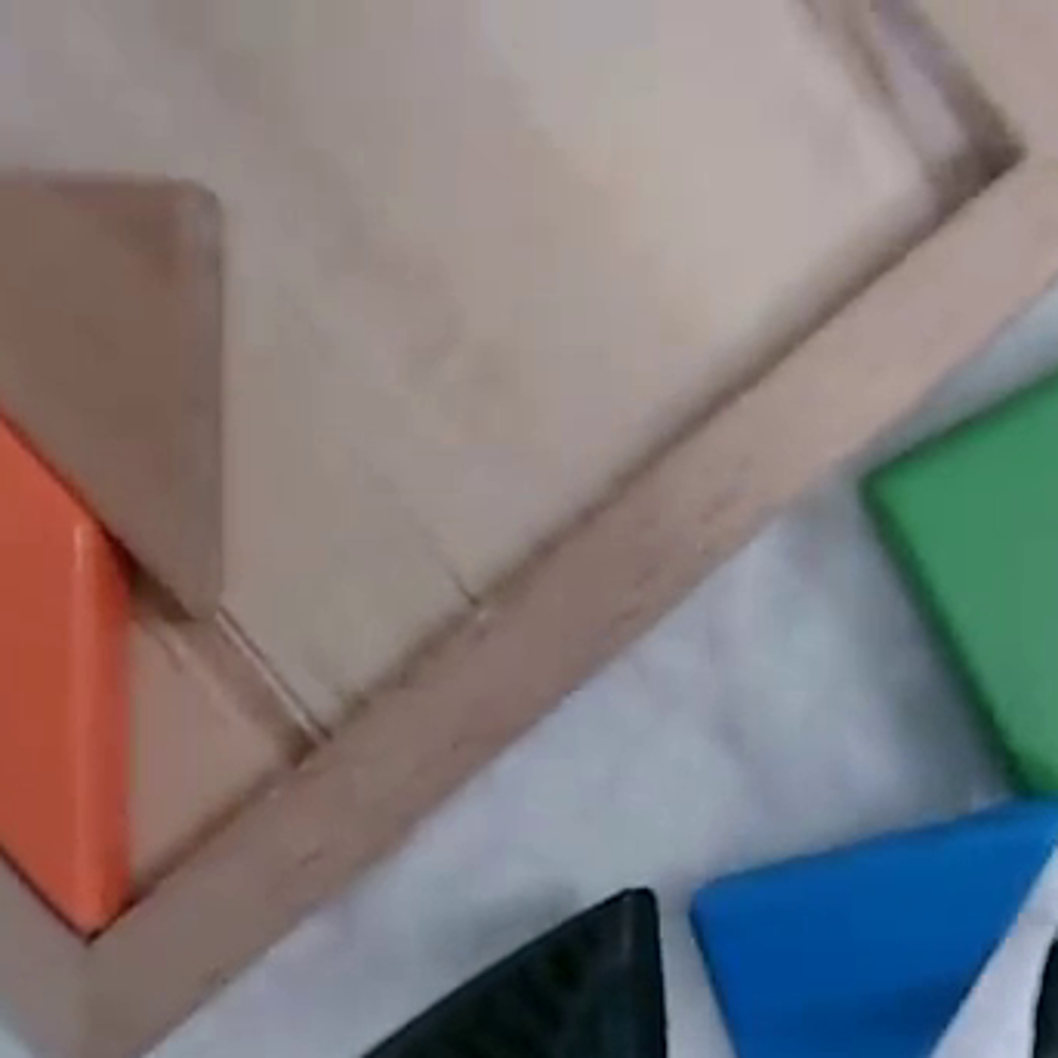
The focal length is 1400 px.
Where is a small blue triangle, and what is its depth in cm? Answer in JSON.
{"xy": [859, 997], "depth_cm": 12.3}
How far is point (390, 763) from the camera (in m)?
0.124
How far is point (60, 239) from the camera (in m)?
0.116
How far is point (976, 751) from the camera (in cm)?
13.0
